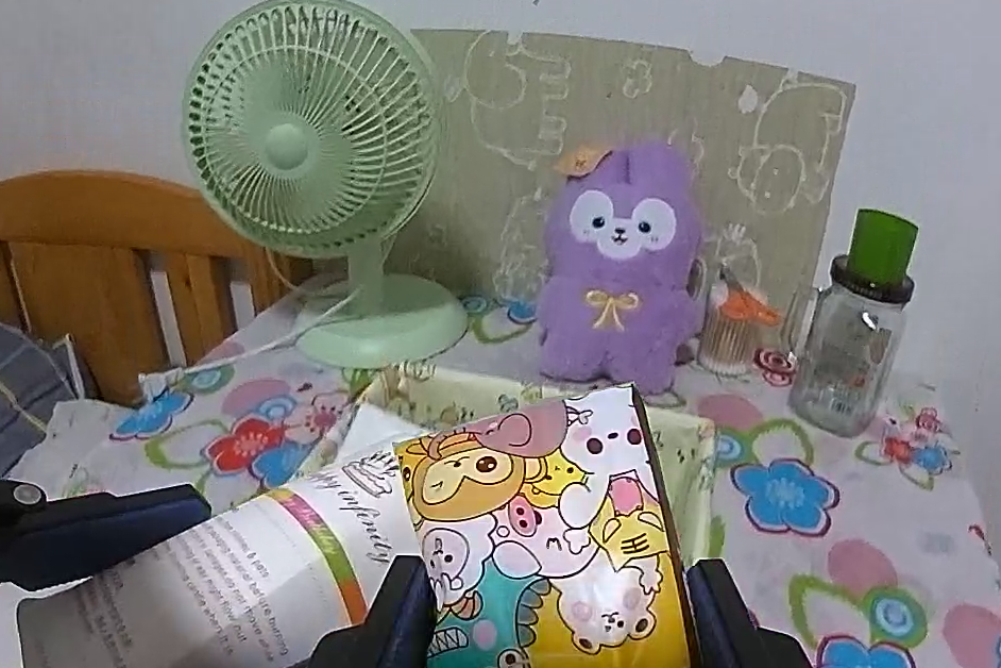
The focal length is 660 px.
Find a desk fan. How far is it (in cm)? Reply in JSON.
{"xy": [311, 105], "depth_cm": 40.4}
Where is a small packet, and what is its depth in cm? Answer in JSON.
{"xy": [560, 653], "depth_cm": 9.9}
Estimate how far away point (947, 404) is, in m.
0.638
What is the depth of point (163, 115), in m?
0.677
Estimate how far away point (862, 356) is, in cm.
49.5
